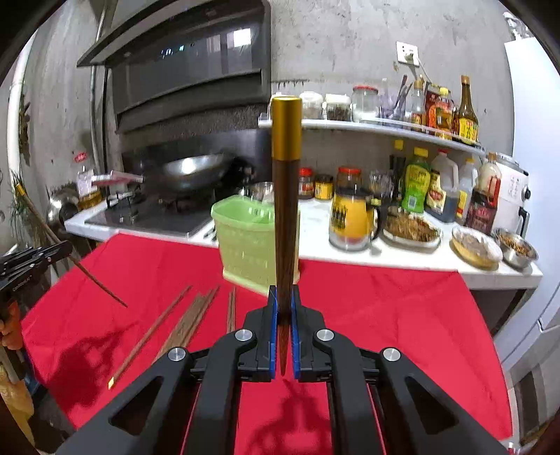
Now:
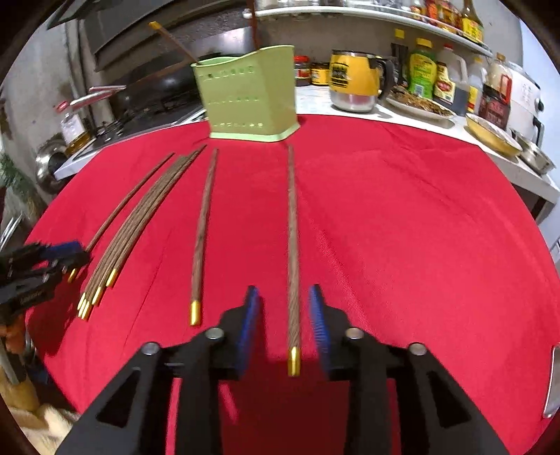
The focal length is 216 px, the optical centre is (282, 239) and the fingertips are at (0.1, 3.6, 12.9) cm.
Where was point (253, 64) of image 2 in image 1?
[266, 235]
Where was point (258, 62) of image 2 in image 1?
[270, 234]
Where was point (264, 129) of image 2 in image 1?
[270, 285]
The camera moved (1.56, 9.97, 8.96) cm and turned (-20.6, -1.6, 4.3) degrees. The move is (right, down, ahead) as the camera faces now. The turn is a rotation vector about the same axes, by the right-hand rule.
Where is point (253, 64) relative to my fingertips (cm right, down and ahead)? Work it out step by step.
Same point in image 1: (266, 235)
Lens distortion: too large to triangulate
Depth ≈ 19.6 cm
Right of the camera ≈ -3.5 cm
Down from the camera ≈ -21.1 cm
Offset = (right, down, depth) − fingertips = (-3.5, -21.1, 19.6) − (0.1, 3.6, 12.9) = (-3.6, -24.7, 6.7) cm
Between the fingers? no
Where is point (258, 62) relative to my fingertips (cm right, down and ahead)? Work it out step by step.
Same point in image 1: (270, 234)
Lens distortion: too large to triangulate
Depth ≈ 19.3 cm
Right of the camera ≈ -2.9 cm
Down from the camera ≈ -21.2 cm
Offset = (right, down, depth) − fingertips = (-2.9, -21.2, 19.3) − (0.1, 3.6, 12.9) = (-3.0, -24.8, 6.4) cm
Between the fingers? no
